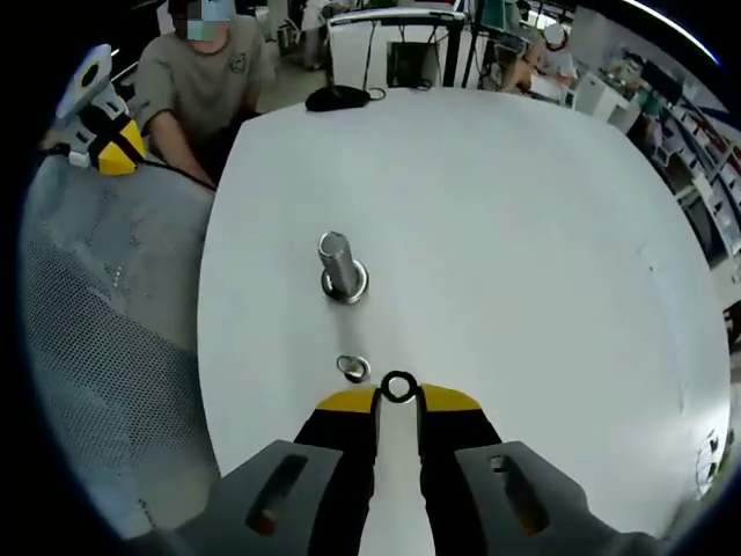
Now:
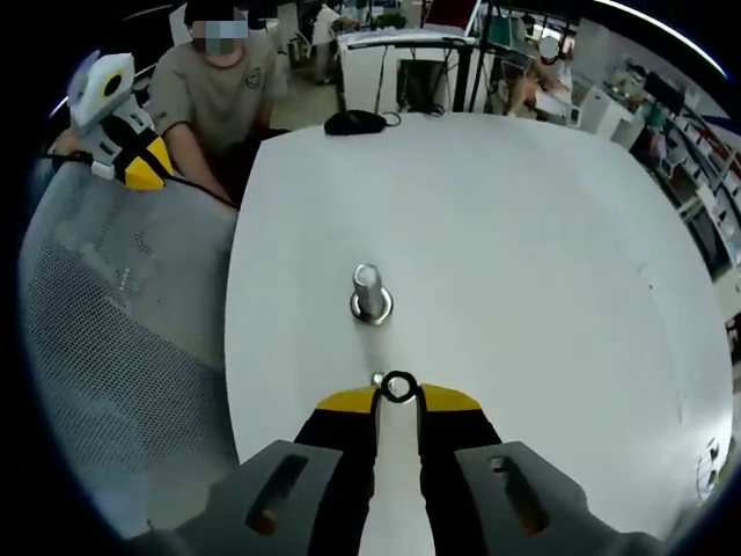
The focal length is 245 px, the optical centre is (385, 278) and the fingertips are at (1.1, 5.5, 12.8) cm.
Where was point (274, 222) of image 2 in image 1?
[251, 201]
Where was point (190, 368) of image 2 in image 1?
[175, 361]
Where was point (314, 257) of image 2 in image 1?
[288, 235]
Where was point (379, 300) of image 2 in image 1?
[352, 275]
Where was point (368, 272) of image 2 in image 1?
[335, 241]
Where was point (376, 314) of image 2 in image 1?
[350, 291]
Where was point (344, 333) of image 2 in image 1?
[315, 314]
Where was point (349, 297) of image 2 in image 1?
[320, 275]
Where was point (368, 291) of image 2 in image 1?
[338, 264]
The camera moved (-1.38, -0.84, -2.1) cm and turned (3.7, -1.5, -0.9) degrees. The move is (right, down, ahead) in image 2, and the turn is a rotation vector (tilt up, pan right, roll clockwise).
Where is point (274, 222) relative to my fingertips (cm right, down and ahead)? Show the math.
Match in image 1: (251, 201)
Lens distortion: too large to triangulate
Depth ≈ 28.5 cm
Right of the camera ≈ -14.2 cm
Down from the camera ≈ -7.1 cm
Offset = (right, down, depth) − fingertips = (-14.2, -7.1, 28.5) − (1.1, 5.5, 12.8) = (-15.3, -12.6, 15.7) cm
Between the fingers? no
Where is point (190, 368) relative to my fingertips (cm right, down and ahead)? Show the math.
Match in image 1: (175, 361)
Lens distortion: too large to triangulate
Depth ≈ 18.4 cm
Right of the camera ≈ -20.7 cm
Down from the camera ≈ 9.6 cm
Offset = (right, down, depth) − fingertips = (-20.7, 9.6, 18.4) − (1.1, 5.5, 12.8) = (-21.8, 4.1, 5.6) cm
Between the fingers? no
